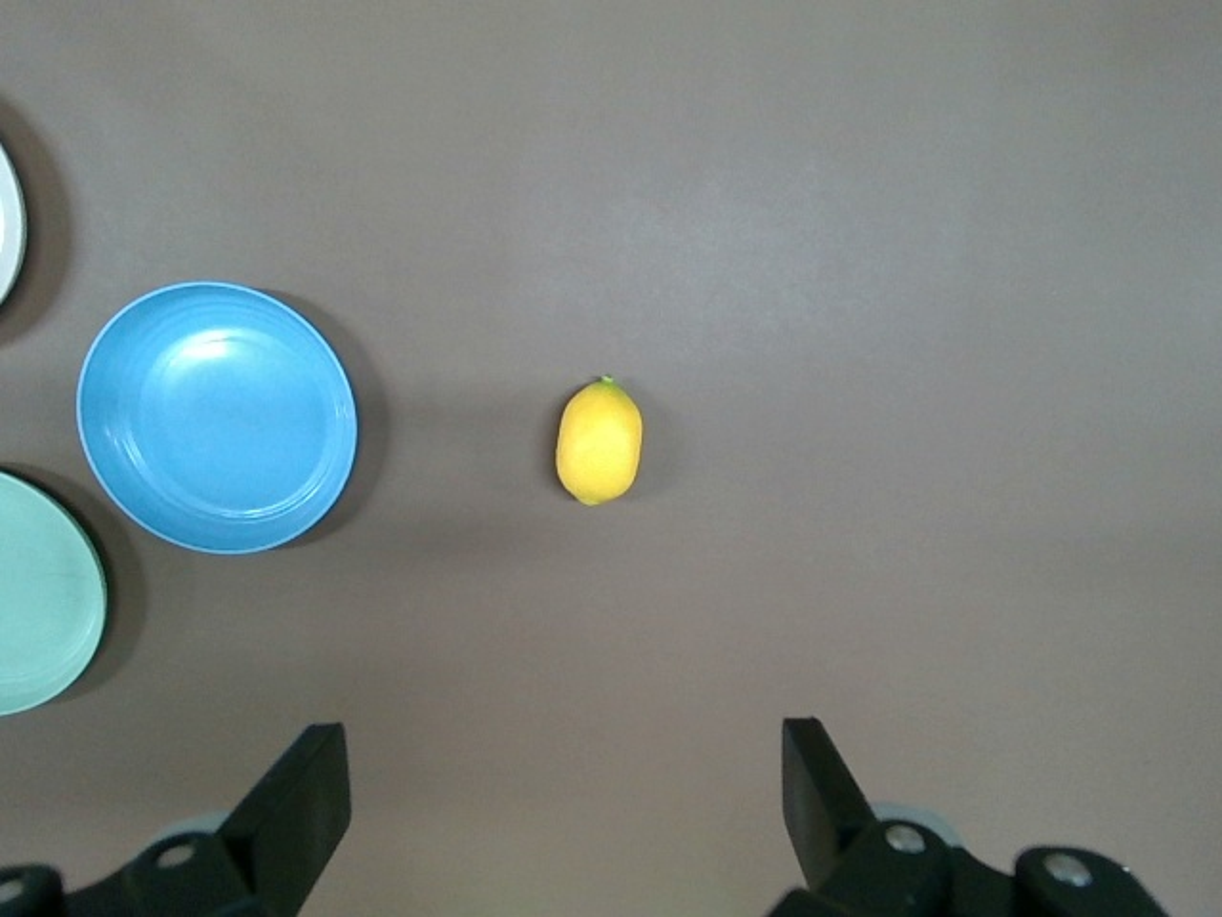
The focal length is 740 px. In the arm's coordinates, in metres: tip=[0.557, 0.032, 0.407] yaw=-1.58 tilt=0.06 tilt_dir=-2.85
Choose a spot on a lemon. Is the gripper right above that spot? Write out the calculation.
Lemon: at (598, 444)
Where the gripper would land: (585, 457)
Offset right in the image ≈ 0.009 m
Offset up in the image ≈ 0.009 m
Image right, in the arm's axes = (cos(yaw), sin(yaw)) = (cos(-1.58), sin(-1.58)) = (-0.009, -1.000)
Image up, in the arm's axes = (-sin(yaw), cos(yaw)) = (1.000, -0.009)
Move = offset right * image right + offset up * image up = 0.009 * (-0.009, -1.000) + 0.009 * (1.000, -0.009) = (0.009, -0.009) m
Goal = tip + move = (0.557, 0.032) + (0.009, -0.009) = (0.566, 0.023) m
Distance to move = sqrt(0.009^2 + (-0.009)^2) = 0.013 m
Lined up (within 0.02 m)? 0.013 < 0.02, so yes
